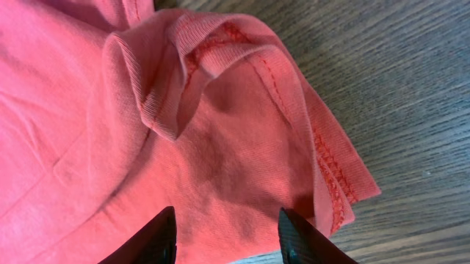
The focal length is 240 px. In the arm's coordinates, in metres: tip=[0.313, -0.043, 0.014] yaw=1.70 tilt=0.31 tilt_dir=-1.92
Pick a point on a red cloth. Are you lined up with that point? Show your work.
Red cloth: pixel (164, 110)
Spot straight below the gripper: (245, 190)
Offset right in the image: about -0.029 m
Offset up in the image: about 0.041 m
Image right, in the arm's axes = (cos(yaw), sin(yaw)) = (cos(1.70), sin(1.70)) = (-0.129, 0.992)
Image up, in the arm's axes = (-sin(yaw), cos(yaw)) = (-0.992, -0.129)
Move = offset right * image right + offset up * image up = -0.029 * (-0.129, 0.992) + 0.041 * (-0.992, -0.129) = (-0.037, -0.034) m
Target = tip + move = (0.313, -0.043) + (-0.037, -0.034) = (0.276, -0.077) m
Distance to move = sqrt((-0.037)^2 + (-0.034)^2) = 0.050 m
Lined up (within 0.02 m)? 0.050 >= 0.02, so no
